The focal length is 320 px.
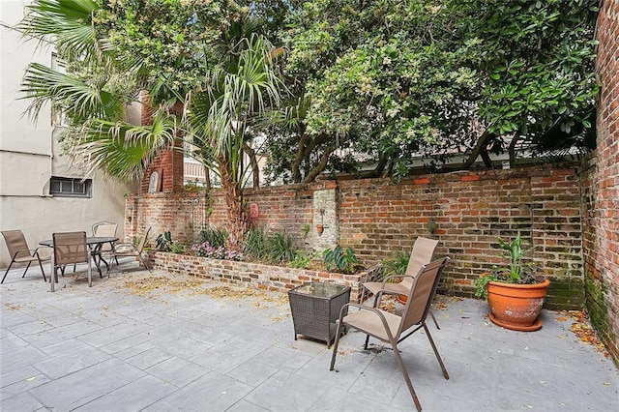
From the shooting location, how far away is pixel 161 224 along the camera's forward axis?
823cm

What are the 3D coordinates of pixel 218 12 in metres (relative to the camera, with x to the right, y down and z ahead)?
(-1.33, -2.83, 4.61)

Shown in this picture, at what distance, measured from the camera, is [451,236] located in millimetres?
4480

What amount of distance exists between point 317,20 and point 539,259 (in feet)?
14.2

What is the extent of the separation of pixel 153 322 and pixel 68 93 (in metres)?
3.82

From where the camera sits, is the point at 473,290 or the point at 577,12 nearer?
the point at 577,12

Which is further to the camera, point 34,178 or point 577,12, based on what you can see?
point 34,178

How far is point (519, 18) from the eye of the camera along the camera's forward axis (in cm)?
320

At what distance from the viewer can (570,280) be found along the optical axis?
3.76 metres

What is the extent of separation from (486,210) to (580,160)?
1126mm

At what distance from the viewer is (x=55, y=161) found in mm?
7688

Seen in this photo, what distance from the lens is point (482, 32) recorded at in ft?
11.5

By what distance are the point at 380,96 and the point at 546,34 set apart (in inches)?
67.7

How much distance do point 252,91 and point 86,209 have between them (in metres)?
6.57

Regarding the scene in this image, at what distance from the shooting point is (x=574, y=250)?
3.74 m

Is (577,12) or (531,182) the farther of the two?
(531,182)

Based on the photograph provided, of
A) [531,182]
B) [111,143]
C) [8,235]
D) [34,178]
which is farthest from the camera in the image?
[34,178]

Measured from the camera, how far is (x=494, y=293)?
135 inches

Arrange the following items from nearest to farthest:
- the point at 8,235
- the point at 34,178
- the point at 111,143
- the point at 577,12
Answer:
1. the point at 577,12
2. the point at 111,143
3. the point at 8,235
4. the point at 34,178

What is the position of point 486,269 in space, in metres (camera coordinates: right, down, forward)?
(2.38, 0.85, 4.23)

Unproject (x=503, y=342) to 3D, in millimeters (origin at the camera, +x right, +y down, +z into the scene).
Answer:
(1853, 1307, 3018)

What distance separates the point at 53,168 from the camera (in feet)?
25.1

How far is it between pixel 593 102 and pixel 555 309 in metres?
2.40
